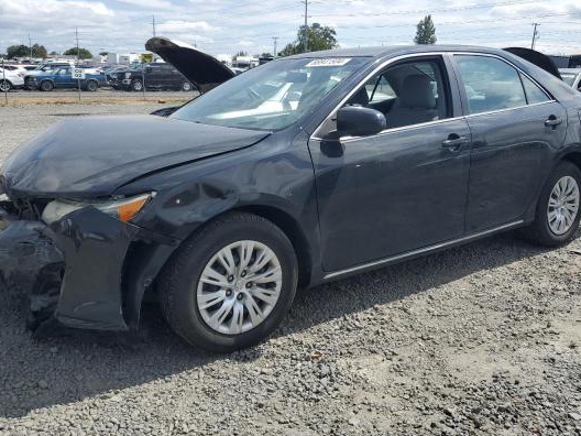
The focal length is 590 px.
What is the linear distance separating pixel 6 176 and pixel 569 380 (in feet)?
10.8

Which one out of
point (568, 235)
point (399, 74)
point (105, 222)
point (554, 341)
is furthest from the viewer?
point (568, 235)

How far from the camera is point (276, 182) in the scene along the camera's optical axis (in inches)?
130

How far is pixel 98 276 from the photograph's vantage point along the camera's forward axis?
294 centimetres

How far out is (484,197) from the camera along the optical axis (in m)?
4.35

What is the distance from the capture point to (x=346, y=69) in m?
3.91

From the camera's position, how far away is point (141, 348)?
335 centimetres

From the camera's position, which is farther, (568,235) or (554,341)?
(568,235)

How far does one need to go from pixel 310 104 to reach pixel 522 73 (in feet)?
7.15

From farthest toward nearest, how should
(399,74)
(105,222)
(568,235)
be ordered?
(568,235) > (399,74) > (105,222)

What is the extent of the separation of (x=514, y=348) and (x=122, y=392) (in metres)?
2.17

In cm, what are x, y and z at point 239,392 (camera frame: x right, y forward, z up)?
(-25, 297, -87)

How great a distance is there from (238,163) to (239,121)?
0.74 metres

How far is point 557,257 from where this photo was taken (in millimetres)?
4931

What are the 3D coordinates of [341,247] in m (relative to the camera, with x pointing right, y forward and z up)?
(0.31, 3.63, -0.18)

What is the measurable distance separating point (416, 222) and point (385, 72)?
106 centimetres

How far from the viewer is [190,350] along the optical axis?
3.35 meters

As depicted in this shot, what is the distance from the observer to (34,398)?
9.43 ft

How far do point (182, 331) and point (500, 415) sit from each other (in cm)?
162

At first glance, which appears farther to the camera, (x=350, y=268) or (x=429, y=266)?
(x=429, y=266)

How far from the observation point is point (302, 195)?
3392 millimetres

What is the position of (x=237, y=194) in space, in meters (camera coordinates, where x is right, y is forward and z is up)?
(-0.28, 3.16, 0.13)

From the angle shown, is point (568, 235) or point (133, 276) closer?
point (133, 276)
